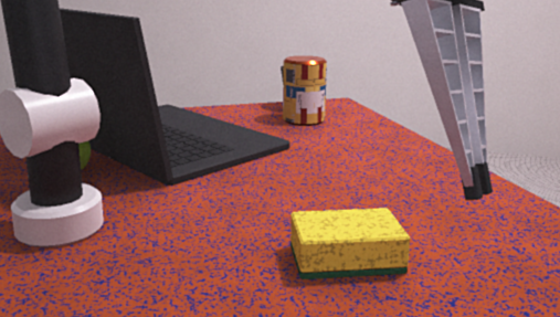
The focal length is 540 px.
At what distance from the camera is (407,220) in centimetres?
58.0

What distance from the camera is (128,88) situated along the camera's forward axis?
0.632 meters

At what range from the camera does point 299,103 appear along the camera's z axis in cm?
90.4

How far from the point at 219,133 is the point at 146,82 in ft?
0.805

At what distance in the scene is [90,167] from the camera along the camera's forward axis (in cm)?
71.7

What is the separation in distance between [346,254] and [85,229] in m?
0.249

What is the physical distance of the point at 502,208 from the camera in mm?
612

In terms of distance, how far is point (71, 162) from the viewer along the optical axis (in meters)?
0.515

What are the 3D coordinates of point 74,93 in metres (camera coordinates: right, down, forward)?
(-0.192, -0.061, 0.503)

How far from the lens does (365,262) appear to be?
18.48 inches

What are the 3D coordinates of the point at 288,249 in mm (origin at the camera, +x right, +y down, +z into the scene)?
(8, 84, 518)

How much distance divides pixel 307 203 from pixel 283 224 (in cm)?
6.0

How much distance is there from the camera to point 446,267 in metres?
0.490

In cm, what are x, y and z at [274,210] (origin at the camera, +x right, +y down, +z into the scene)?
(-0.6, 5.6, 59.9)

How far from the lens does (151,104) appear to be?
0.609 meters
